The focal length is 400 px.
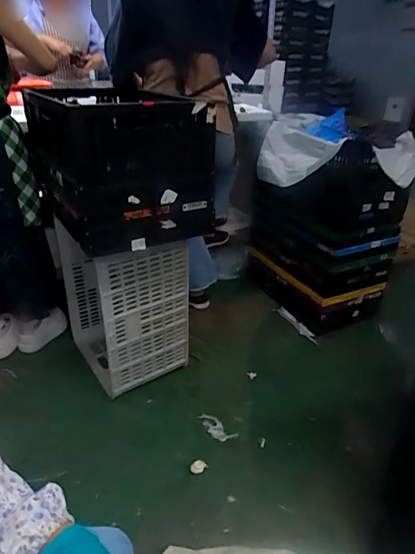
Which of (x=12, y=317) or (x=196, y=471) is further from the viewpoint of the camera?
(x=12, y=317)

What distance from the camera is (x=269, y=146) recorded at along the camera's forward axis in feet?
8.227

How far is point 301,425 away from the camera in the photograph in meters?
1.430

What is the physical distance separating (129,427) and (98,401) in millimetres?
206

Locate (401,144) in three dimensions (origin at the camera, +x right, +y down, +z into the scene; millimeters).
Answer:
(1002, -687, 2058)

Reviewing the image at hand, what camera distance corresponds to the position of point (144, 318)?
4.842 ft

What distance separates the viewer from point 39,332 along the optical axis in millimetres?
1867

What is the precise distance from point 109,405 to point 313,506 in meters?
0.825

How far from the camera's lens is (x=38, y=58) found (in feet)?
4.478

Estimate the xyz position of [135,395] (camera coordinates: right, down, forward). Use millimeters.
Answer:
(-283, 469, 1572)

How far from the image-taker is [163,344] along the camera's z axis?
62.40 inches

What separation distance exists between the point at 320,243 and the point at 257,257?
0.508 m

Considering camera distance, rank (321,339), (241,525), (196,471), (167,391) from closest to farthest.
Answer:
(241,525), (196,471), (167,391), (321,339)

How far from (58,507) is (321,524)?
1017mm

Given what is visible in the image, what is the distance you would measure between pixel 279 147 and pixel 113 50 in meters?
1.119

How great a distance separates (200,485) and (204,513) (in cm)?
8.8

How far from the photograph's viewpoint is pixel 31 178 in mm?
1512

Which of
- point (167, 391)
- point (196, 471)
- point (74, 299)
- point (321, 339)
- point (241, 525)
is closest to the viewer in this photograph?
point (241, 525)

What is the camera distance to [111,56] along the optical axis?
5.950ft

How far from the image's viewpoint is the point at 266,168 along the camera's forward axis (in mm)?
2305

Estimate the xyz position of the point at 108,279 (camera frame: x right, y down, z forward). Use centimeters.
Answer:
(-32.2, 0.9, 129.6)

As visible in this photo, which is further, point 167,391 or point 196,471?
point 167,391
